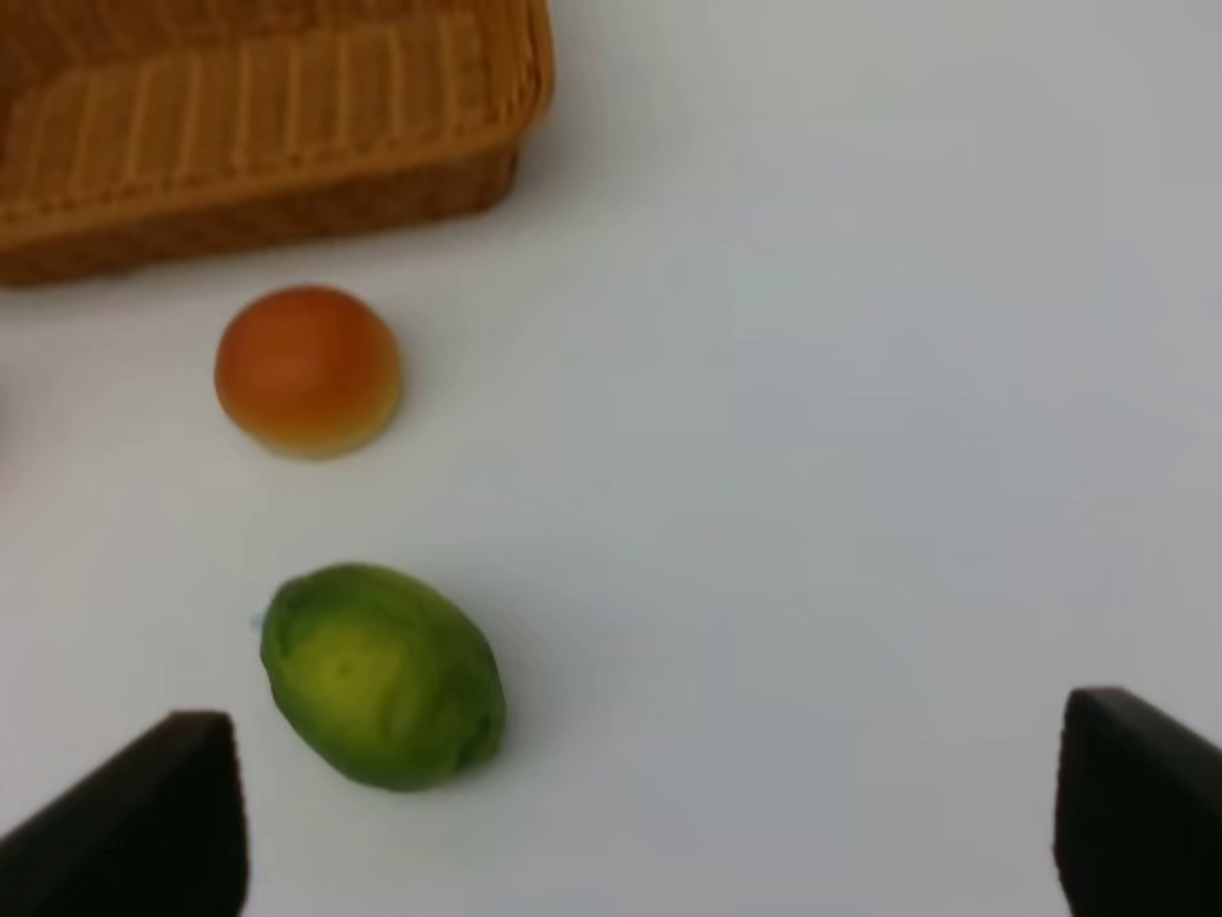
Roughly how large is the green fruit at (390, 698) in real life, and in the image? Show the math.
Actual span ≈ 7.1 cm
Edge pixels: (347, 566), (420, 787)
Span in the image = √((420 − 347)² + (787 − 566)²) = 233 px
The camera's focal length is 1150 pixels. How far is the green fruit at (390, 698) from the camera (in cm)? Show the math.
Distance = focal length × actual span ÷ span in the image = 1150 × 7.1 ÷ 233 = 35.0 cm
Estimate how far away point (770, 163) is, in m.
0.497
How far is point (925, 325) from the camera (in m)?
0.437
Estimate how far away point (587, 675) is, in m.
0.375
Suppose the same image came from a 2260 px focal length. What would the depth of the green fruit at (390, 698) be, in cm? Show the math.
Distance = focal length × actual span ÷ span in the image = 2260 × 7.1 ÷ 233 = 68.9 cm
